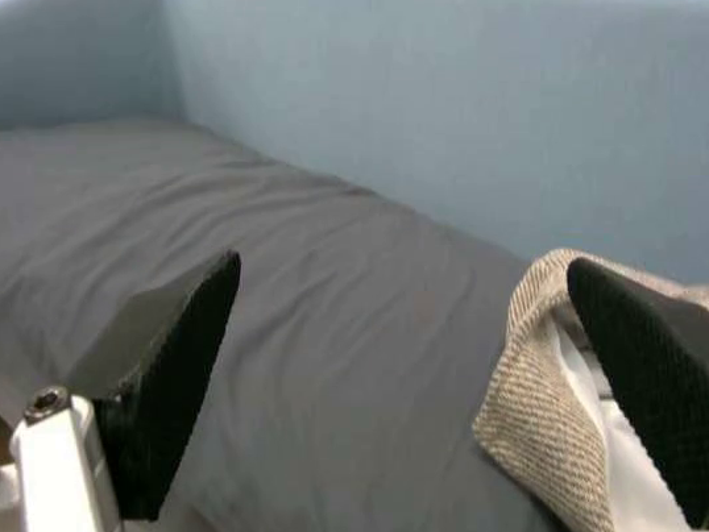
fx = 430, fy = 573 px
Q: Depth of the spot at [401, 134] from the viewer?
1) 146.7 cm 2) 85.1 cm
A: 2)
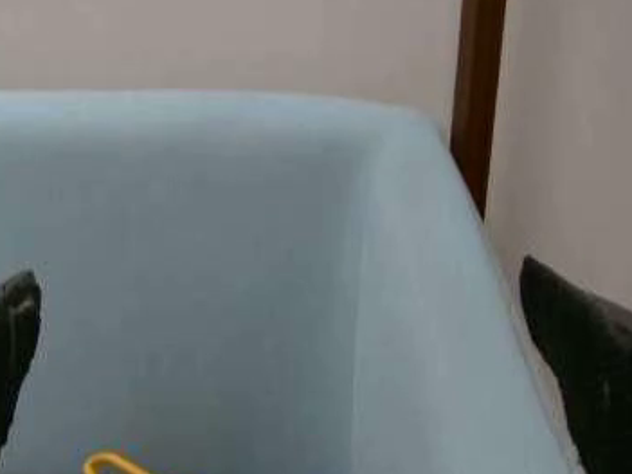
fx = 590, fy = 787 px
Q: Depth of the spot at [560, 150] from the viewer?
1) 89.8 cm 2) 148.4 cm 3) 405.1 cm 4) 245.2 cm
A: 1)
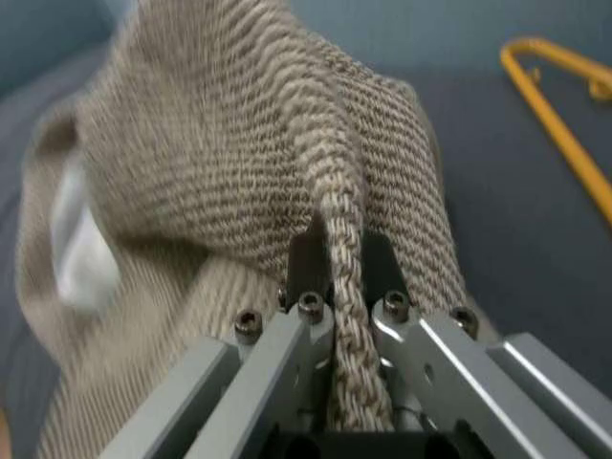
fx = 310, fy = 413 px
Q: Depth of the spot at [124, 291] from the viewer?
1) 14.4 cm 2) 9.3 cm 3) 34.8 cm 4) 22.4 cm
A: 4)
